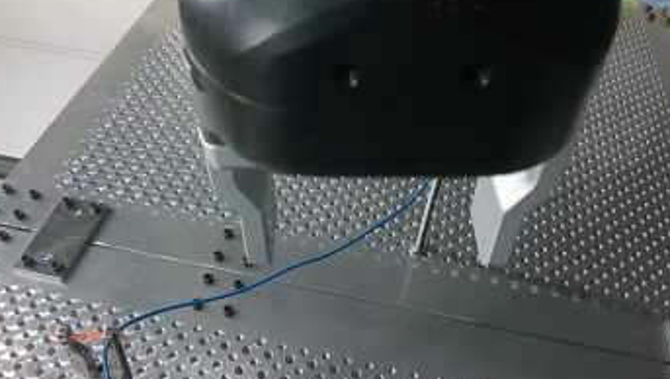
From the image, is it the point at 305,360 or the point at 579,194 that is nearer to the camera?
the point at 305,360

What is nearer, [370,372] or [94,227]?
[370,372]

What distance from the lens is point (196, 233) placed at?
612mm

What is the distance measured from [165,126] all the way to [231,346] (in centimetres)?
32.2

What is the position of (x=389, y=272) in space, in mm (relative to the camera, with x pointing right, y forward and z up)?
(55, 595, -84)

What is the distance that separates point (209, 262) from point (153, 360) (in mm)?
114

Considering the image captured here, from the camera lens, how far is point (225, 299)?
1.829ft

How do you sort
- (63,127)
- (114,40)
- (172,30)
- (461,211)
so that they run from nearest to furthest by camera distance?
(461,211) < (63,127) < (172,30) < (114,40)

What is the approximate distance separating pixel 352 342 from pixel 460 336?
101 mm

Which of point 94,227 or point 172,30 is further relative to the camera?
point 172,30

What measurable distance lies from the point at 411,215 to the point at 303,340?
0.198m

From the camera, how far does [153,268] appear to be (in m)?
0.577

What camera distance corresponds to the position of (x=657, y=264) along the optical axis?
627 millimetres

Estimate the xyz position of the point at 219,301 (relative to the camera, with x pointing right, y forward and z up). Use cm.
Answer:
(-10.9, 55.4, -10.6)

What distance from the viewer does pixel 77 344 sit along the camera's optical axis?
35.3 cm

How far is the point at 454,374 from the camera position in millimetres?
519

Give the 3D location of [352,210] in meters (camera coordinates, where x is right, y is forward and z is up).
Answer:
(0.019, 0.653, -0.023)

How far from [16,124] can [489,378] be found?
64.96 inches

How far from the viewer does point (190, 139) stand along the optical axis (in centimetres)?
71.6

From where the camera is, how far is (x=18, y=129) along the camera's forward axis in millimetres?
1718

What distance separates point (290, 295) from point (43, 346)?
0.720 feet

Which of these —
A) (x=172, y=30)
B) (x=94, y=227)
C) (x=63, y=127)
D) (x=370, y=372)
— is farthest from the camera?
(x=172, y=30)

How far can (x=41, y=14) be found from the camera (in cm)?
188.7
